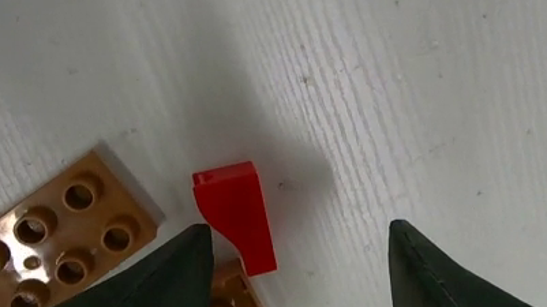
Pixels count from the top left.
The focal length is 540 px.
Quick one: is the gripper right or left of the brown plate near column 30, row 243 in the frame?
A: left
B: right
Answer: B: right
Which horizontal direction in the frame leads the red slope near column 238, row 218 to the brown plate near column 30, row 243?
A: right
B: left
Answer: B: left
